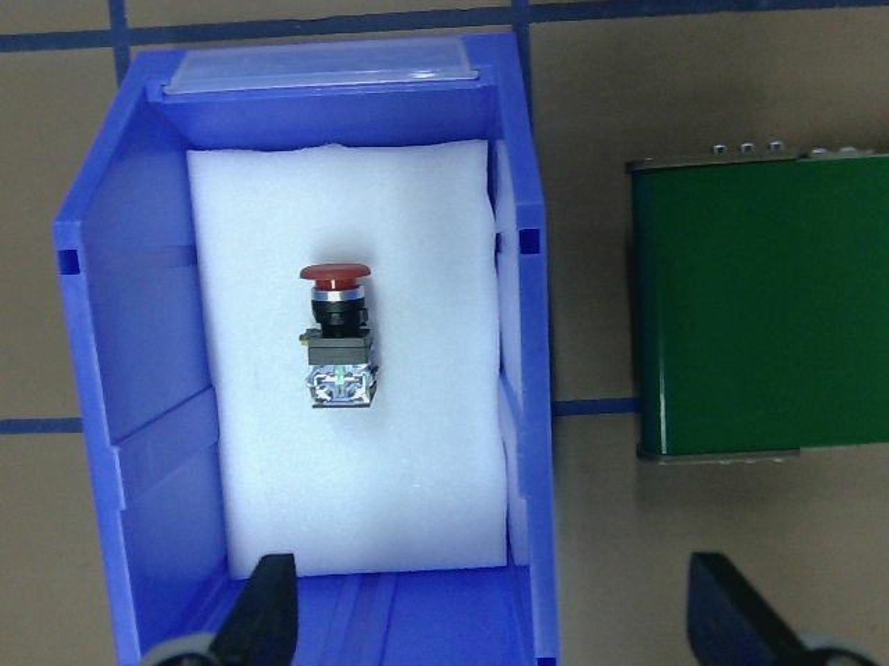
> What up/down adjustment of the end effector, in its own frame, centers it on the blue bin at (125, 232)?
0.089 m up
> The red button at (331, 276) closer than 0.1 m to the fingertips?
no
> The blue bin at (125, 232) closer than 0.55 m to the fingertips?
yes
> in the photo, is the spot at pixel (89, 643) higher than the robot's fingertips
no
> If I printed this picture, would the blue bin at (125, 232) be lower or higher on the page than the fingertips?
higher
